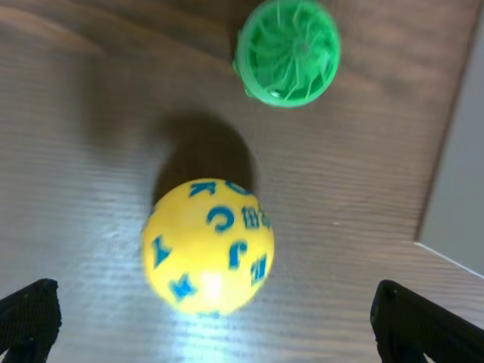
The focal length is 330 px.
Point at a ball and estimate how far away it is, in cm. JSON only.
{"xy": [209, 259], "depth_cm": 13.4}
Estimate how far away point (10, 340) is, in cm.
7.5
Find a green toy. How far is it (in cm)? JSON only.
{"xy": [286, 50], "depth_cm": 15.5}
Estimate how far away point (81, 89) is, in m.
0.173
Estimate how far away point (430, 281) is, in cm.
22.8
